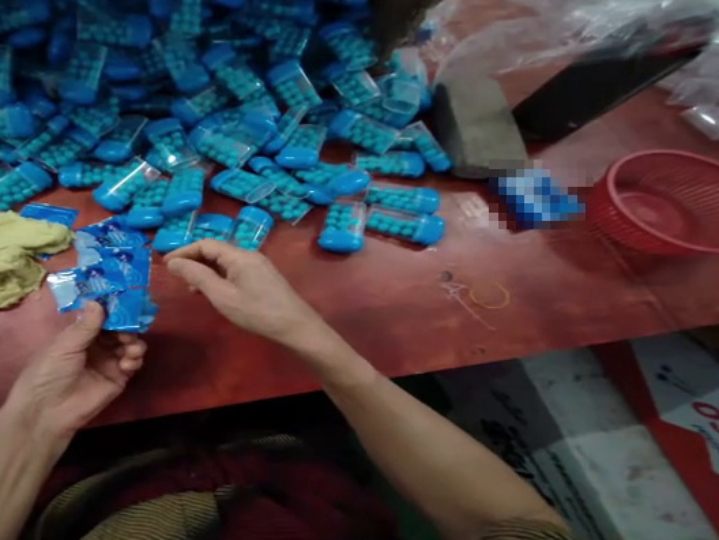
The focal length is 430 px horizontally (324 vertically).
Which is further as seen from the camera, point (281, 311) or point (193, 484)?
point (193, 484)

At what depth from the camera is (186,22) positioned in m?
0.378

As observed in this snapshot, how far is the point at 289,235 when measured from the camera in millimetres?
419

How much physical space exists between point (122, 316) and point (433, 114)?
459 mm

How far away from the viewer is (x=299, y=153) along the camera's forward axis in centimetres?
43.2

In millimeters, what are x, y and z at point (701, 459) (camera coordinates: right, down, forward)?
(485, 390, 940)

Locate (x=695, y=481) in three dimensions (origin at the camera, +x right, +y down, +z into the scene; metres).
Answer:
(0.490, 0.448, 0.966)

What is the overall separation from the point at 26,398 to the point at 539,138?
58.6 cm

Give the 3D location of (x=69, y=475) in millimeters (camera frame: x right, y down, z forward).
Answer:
(-247, 249, 325)

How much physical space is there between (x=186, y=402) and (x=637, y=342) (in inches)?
31.91

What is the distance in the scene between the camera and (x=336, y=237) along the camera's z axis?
1.409 ft

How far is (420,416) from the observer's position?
0.299 metres

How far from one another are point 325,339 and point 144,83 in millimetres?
378

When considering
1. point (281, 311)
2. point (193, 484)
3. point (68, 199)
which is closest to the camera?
point (281, 311)

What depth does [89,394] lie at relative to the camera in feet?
0.789

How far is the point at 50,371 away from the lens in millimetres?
220

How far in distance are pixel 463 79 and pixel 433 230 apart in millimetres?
227

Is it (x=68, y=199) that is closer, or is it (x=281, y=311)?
(x=281, y=311)

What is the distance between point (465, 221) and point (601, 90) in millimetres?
207

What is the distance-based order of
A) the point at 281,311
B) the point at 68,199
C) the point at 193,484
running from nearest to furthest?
the point at 281,311 → the point at 193,484 → the point at 68,199

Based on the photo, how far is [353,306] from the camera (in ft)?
1.347

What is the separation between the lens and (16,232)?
1.004 ft
